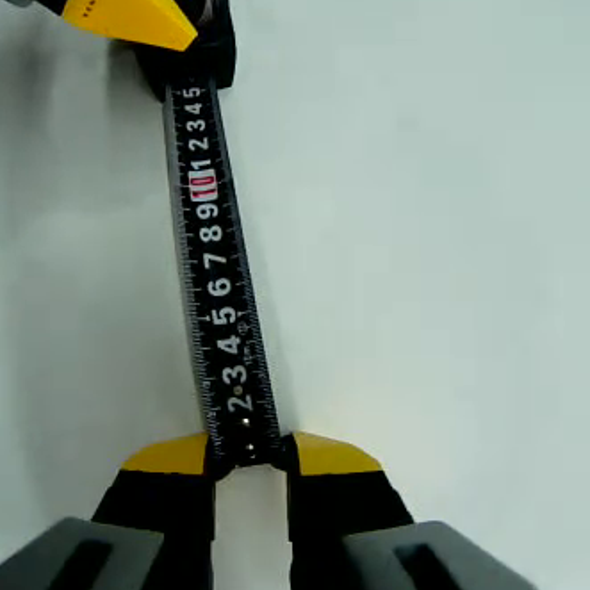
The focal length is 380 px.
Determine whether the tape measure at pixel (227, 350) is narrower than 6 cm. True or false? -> True
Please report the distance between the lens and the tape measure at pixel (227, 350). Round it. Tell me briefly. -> Looks like 12 cm.
